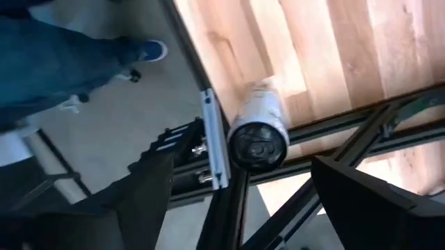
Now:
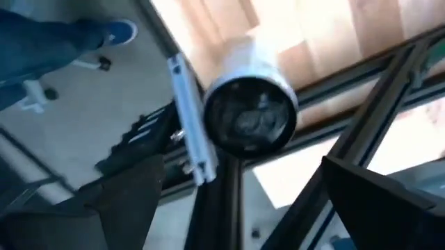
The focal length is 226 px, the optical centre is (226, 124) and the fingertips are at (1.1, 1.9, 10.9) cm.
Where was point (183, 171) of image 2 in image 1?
[198, 180]
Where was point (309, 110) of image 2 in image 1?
[307, 143]
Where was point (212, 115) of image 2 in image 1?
[234, 141]
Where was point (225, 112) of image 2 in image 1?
[243, 140]
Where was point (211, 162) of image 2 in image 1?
[225, 174]
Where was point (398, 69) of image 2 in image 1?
[373, 122]
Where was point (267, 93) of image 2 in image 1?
[270, 132]
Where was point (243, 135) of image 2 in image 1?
[252, 156]
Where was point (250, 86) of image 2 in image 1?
[260, 126]
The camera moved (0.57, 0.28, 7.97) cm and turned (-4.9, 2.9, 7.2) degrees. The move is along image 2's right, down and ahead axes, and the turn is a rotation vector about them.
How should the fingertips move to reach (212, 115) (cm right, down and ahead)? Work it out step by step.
In image 1: (234, 141)
Lens distortion: small
Corrected for the turn = (234, 141) rotated by (4.9, -2.9, -7.2) degrees = (223, 121)
Shift in x = 223 - 212 = 11 px
Pixels from centre = 223 - 226 = -3 px
Depth = (focal length · move right - pixels from centre · move ahead) / shift = (226 · 0.57 - (-3) · 7.97) / 11 = (128.82 - (-23.91)) / 11 = 152.73 / 11 = 13.9 cm
Right of the camera = (x - centre x) · depth / focal length = (212 - 226) · 13.9 / 226 = -0.9 cm
Down from the camera = (y - centre y) · depth / focal length = (115 - 124) · 13.9 / 226 = -0.6 cm
From the fingertips = (right, down, depth) - fingertips = (-0.9, -0.6, 13.9) - (1.1, 1.9, 10.9) = (-2.0, -2.5, 3.0) cm
Between the fingers? no
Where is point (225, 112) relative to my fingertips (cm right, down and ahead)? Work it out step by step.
In image 1: (243, 140)
Lens distortion: small
Corrected for the turn = (243, 140) rotated by (4.9, -2.9, -7.2) degrees = (232, 119)
Shift in x = 232 - 225 = 7 px, too small to triangulate
Estimated depth ≈ 13.0 cm
Right of the camera = (x - centre x) · depth / focal length = (225 - 226) · 13.0 / 226 = -0.1 cm
Down from the camera = (y - centre y) · depth / focal length = (112 - 124) · 13.0 / 226 = -0.7 cm
From the fingertips = (right, down, depth) - fingertips = (-0.1, -0.7, 13.0) - (1.1, 1.9, 10.9) = (-1.2, -2.6, 2.1) cm
Between the fingers? no
